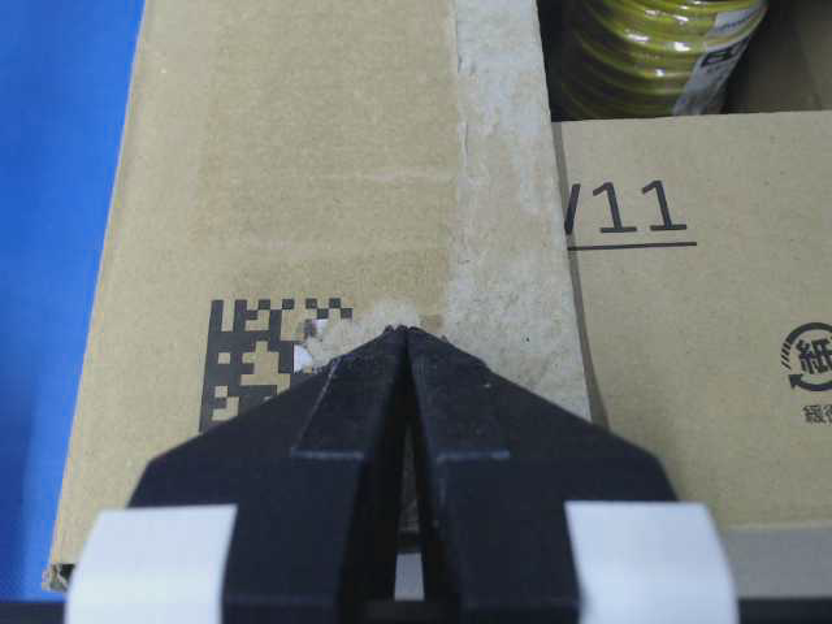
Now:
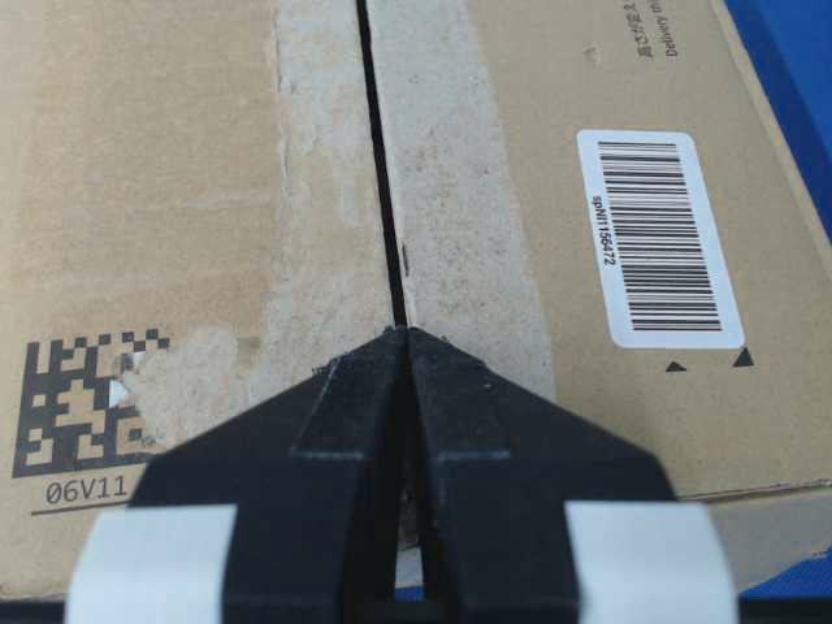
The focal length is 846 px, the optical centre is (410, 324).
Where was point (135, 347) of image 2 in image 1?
[319, 314]
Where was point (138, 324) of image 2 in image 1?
[321, 291]
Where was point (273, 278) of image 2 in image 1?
[454, 259]
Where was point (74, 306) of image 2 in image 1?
[257, 268]
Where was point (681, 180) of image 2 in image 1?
out of view
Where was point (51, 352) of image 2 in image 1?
[235, 312]
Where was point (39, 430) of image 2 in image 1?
[225, 388]
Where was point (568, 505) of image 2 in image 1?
on the gripper
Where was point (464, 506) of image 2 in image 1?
on the gripper
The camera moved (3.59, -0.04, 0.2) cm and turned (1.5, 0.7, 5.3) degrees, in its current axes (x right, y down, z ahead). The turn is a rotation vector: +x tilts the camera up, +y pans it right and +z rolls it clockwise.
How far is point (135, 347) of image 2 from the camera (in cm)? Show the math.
In image 1: (319, 314)
Lens distortion: small
Without the rotation = (319, 314) rotated by (-1.5, -0.7, -5.3) degrees = (309, 345)
Disparity in x = 309 − 135 = 174 px
Pixels from centre = 309 − 410 = -101 px
Depth = (focal length × move right − pixels from centre × move ahead) / disparity = (846 × 3.59 − (-101) × 0.2) / 174 = (3037.14 − (-20.2)) / 174 = 3057.34 / 174 = 17.6 cm
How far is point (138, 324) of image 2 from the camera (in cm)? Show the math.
In image 1: (321, 291)
Lens distortion: small
Without the rotation = (321, 291) rotated by (-1.5, -0.7, -5.3) degrees = (309, 322)
Disparity in x = 309 − 138 = 171 px
Pixels from centre = 309 − 410 = -101 px
Depth = (focal length × move right − pixels from centre × move ahead) / disparity = (846 × 3.59 − (-101) × 0.2) / 171 = (3037.14 − (-20.2)) / 171 = 3057.34 / 171 = 17.9 cm
